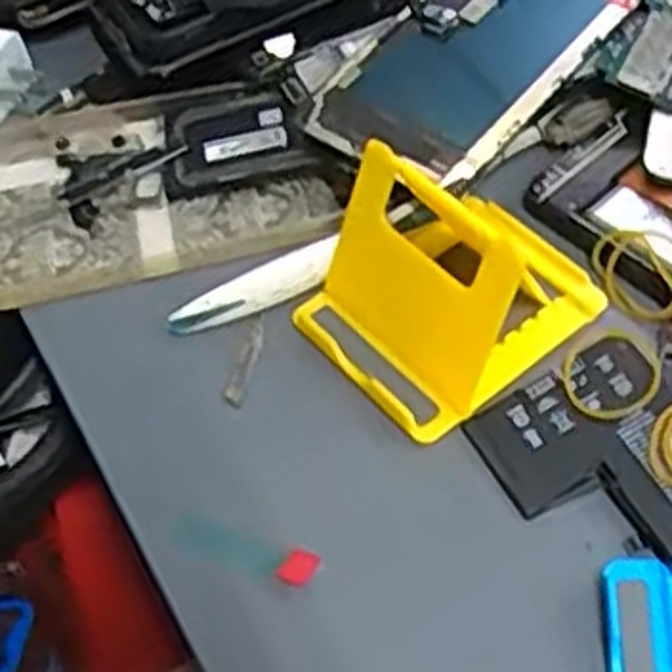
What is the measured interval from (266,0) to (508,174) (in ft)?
0.382

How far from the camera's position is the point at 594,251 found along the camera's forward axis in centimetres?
37.5

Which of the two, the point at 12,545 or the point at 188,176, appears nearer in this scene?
the point at 188,176

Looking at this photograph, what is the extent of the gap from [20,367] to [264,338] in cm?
43.9

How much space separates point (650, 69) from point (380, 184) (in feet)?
0.383

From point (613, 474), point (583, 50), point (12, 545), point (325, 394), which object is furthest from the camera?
point (12, 545)

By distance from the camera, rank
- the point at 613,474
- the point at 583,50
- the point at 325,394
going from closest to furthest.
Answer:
the point at 613,474 < the point at 325,394 < the point at 583,50

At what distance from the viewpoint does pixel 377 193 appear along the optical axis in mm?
355

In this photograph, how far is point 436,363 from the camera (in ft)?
1.148

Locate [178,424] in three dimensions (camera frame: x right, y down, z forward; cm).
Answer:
(-4.9, 2.8, 36.4)

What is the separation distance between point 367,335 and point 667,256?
0.332ft

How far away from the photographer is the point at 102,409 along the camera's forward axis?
0.370 meters

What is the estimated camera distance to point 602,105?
406mm

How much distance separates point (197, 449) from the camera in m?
0.360

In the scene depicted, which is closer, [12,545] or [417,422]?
[417,422]

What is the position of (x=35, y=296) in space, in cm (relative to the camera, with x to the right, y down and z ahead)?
(-10.4, -1.4, 40.2)

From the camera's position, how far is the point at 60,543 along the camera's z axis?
900mm

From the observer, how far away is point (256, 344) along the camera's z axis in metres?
0.378

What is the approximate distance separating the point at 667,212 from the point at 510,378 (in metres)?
0.081

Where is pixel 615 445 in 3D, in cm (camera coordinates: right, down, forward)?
(8.2, 3.2, 32.8)

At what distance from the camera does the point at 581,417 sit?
13.27 inches

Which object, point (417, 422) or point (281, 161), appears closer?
point (417, 422)

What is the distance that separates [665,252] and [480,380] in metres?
0.077
